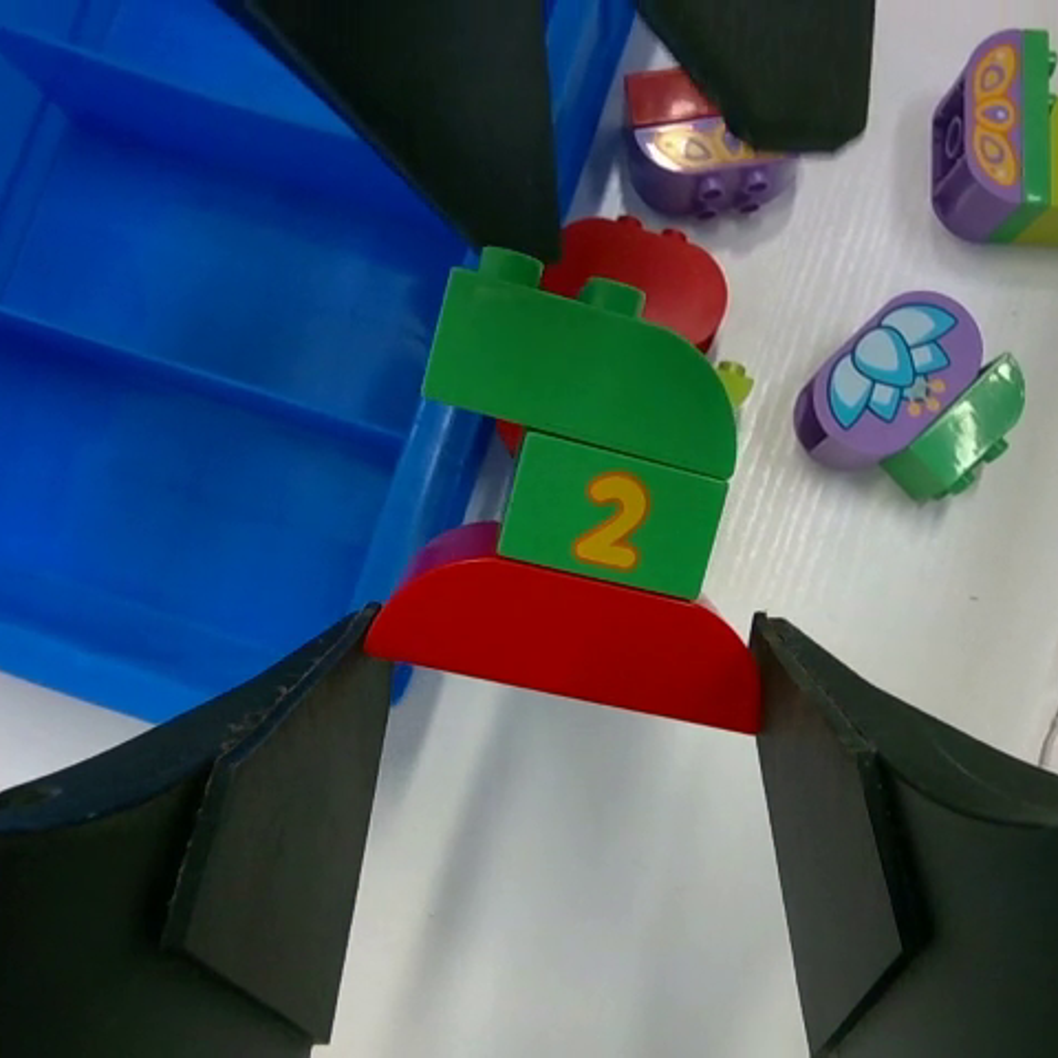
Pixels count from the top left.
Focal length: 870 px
Q: To reach the green brick near x=554, y=519, which is stationary, would the bright blue plastic tray near x=173, y=450 move closer to the camera or farther from the camera?
A: closer
Q: Quick one: the green brick near x=554, y=519 wider than 0.046 metres?
A: no
Q: left or right: which way must the bright blue plastic tray near x=173, y=450 shift to be centred horizontally in the frame?
A: right
Q: Judging by the photo, is the bright blue plastic tray near x=173, y=450 more to the left or more to the right than the green brick near x=554, y=519?
A: left
